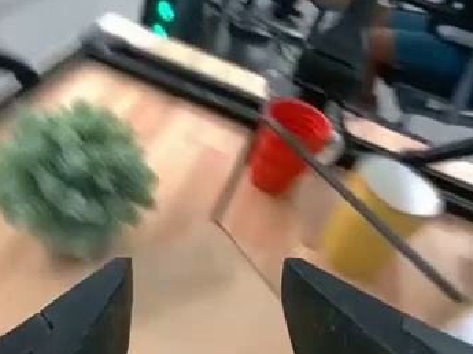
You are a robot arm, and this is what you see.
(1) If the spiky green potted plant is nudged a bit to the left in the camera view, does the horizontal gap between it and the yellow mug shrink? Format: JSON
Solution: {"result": "no"}
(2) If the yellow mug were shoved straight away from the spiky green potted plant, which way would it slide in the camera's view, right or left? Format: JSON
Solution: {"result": "right"}
